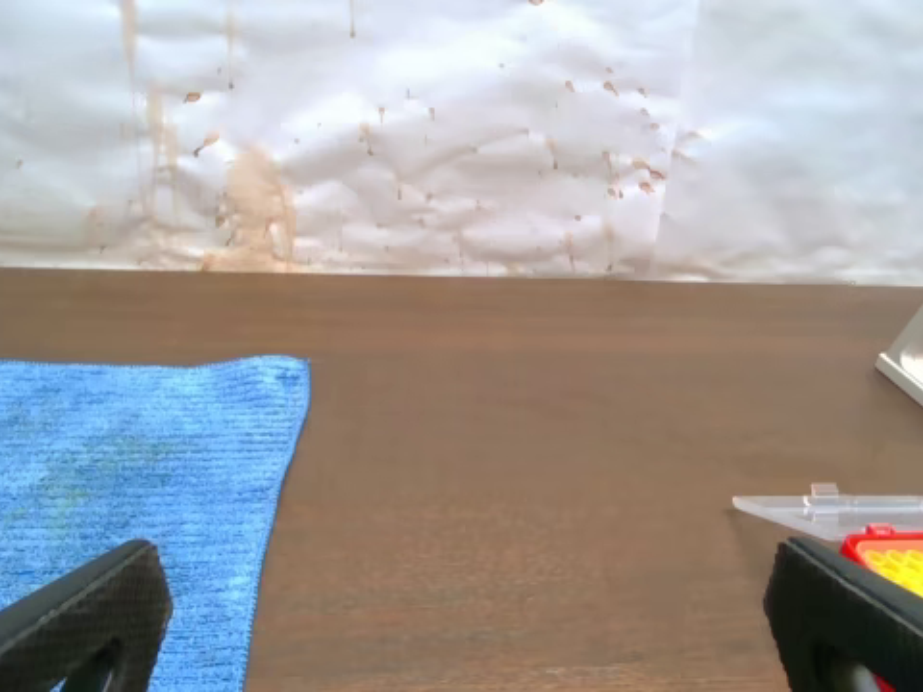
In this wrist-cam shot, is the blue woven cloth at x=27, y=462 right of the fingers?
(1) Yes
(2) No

(2) No

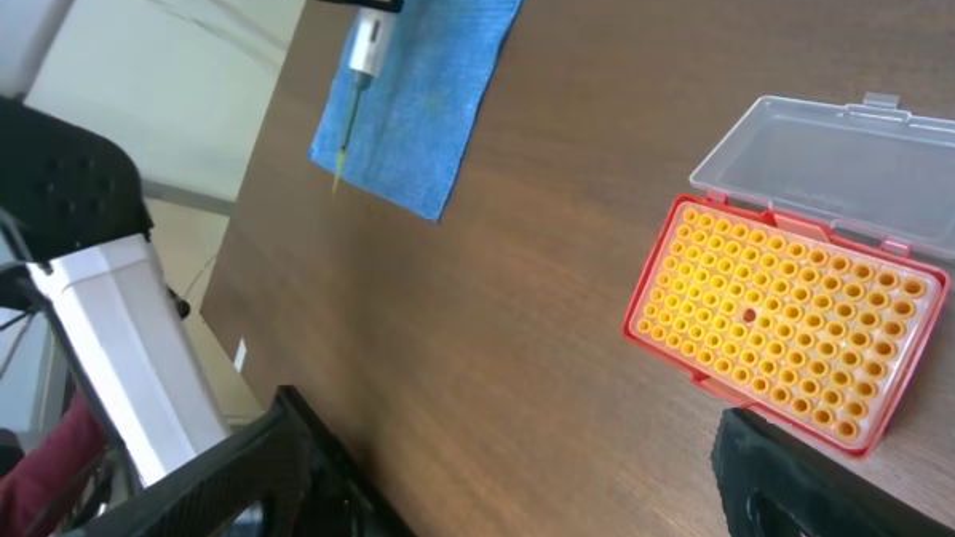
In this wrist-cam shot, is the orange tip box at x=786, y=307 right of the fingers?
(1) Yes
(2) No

(1) Yes

